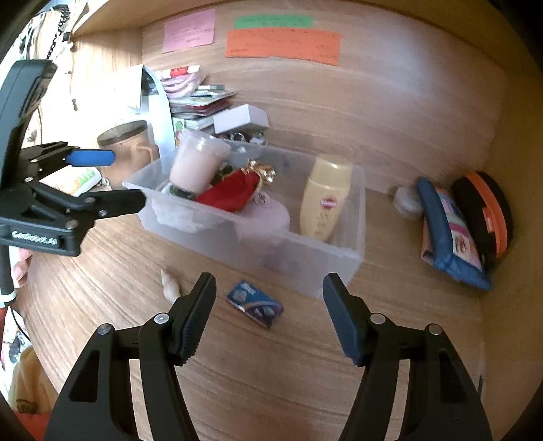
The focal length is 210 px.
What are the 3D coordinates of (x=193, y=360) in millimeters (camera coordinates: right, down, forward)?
(-62, 112, 140)

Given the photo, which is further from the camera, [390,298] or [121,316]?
[390,298]

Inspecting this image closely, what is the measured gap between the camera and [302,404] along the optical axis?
0.386 ft

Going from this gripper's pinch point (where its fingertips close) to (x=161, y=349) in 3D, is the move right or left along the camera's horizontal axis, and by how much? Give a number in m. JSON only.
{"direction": "left", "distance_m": 0.037}

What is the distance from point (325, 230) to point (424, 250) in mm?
158

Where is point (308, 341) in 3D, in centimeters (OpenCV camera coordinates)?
(3.5, 10.1, 16.1)

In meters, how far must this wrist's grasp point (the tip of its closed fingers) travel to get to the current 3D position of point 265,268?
0.063

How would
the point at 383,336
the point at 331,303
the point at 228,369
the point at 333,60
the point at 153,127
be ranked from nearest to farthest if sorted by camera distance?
1. the point at 383,336
2. the point at 331,303
3. the point at 228,369
4. the point at 333,60
5. the point at 153,127

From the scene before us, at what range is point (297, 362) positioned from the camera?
0.480ft

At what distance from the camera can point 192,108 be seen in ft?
0.907

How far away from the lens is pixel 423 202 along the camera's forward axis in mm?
267

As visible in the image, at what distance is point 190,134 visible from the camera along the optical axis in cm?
20.3

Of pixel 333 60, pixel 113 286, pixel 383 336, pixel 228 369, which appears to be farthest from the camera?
pixel 333 60

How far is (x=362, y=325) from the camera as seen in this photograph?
0.225 ft

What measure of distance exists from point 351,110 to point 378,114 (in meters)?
0.048

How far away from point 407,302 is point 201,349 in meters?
0.218

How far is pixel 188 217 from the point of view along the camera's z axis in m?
0.188

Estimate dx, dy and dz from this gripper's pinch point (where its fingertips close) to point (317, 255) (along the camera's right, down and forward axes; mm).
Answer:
(35, -15, 22)

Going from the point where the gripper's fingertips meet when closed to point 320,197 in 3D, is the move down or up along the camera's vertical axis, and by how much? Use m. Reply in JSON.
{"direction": "up", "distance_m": 0.064}

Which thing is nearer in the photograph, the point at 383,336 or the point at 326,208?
the point at 383,336

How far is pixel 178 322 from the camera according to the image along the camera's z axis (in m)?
0.070

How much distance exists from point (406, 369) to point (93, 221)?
27.8cm

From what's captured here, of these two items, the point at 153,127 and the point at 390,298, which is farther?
the point at 153,127

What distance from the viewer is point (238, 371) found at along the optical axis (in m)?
0.138

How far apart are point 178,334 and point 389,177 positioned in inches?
15.45

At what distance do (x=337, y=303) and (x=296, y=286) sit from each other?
0.347 feet

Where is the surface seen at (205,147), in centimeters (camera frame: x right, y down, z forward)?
(-6.7, -8.5, 20.7)
